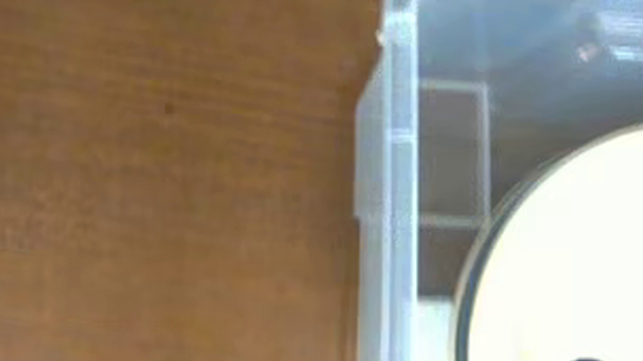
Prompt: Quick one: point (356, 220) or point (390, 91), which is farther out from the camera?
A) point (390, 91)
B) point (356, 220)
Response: B

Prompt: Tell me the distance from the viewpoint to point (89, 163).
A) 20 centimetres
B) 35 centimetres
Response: B

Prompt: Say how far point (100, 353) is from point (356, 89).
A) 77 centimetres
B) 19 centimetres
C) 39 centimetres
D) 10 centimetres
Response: B

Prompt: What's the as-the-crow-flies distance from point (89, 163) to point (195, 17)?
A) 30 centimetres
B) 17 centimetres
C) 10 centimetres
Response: C

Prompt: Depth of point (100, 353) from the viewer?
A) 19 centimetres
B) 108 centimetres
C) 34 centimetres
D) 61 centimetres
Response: C

